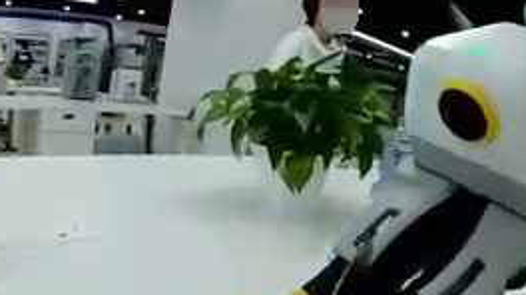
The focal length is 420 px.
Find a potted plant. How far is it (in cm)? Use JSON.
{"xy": [289, 118], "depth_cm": 75.0}
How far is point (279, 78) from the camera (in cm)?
77.4
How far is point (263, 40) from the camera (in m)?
3.09
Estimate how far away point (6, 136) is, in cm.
423.1
